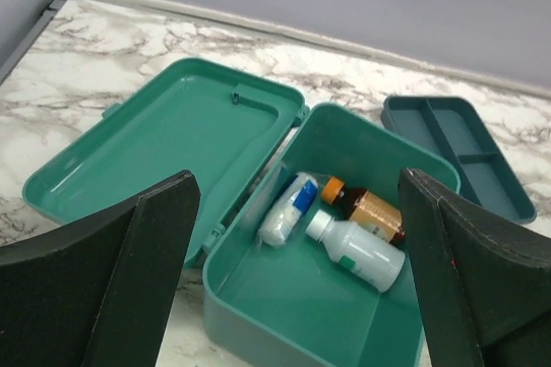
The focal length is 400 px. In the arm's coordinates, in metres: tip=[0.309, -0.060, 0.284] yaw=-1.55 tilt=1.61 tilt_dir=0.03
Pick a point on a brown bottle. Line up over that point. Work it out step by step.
Brown bottle: pixel (361, 206)
Where the gripper would land: (239, 323)
Offset right in the image ≈ 0.117 m
Offset up in the image ≈ 0.137 m
Image right, in the arm's axes = (cos(yaw), sin(yaw)) = (cos(-1.55), sin(-1.55)) = (0.021, -1.000)
Image up, in the arm's axes = (-sin(yaw), cos(yaw)) = (1.000, 0.021)
Move = offset right × image right + offset up × image up = 0.117 × (0.021, -1.000) + 0.137 × (1.000, 0.021) = (0.139, -0.114) m
New position = tip + move = (0.309, -0.060) + (0.139, -0.114) = (0.448, -0.174) m
Distance to move = √(0.139² + (-0.114)²) = 0.180 m
Lined up before moving (within 0.02 m)? 0.180 ≥ 0.02, so no
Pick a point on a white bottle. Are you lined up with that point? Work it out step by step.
White bottle: pixel (361, 252)
Where the gripper would land: (239, 323)
Offset right in the image ≈ 0.113 m
Offset up in the image ≈ 0.086 m
Image right, in the arm's axes = (cos(yaw), sin(yaw)) = (cos(-1.55), sin(-1.55)) = (0.021, -1.000)
Image up, in the arm's axes = (-sin(yaw), cos(yaw)) = (1.000, 0.021)
Move = offset right × image right + offset up × image up = 0.113 × (0.021, -1.000) + 0.086 × (1.000, 0.021) = (0.088, -0.111) m
New position = tip + move = (0.309, -0.060) + (0.088, -0.111) = (0.397, -0.171) m
Distance to move = √(0.088² + (-0.111)²) = 0.142 m
Lined up (within 0.02 m)? 0.142 ≥ 0.02, so no
